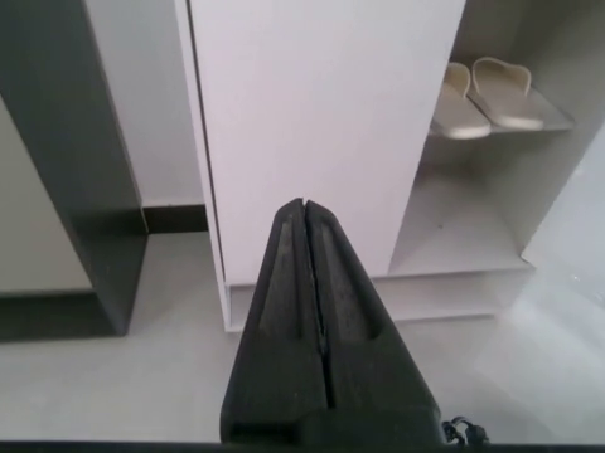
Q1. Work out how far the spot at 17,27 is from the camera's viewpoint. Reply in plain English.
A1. It's about 37.8 cm away.

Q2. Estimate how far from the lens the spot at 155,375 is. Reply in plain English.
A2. Roughly 58.7 cm.

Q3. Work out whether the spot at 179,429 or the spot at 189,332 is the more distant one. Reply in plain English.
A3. The spot at 189,332.

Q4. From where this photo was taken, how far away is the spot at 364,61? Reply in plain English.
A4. Depth: 37.4 cm.

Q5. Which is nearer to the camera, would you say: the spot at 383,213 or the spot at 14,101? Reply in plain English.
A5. I'd say the spot at 14,101.

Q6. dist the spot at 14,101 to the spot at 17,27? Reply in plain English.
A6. Straight line: 7.6 cm.

